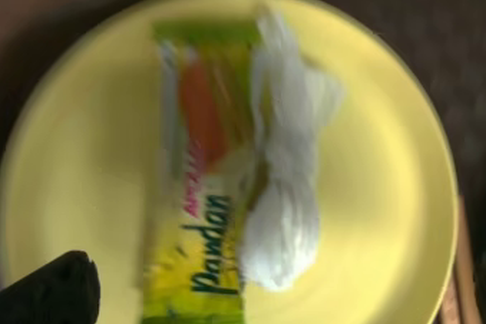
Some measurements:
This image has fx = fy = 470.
What's the sideways correction so the jaws line up with the yellow plate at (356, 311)? Right by 3.2 cm
how far till the fingertips are even with the yellow plate 7.0 cm
In camera terms, does the TCP go up or down to point at the yellow plate? Down
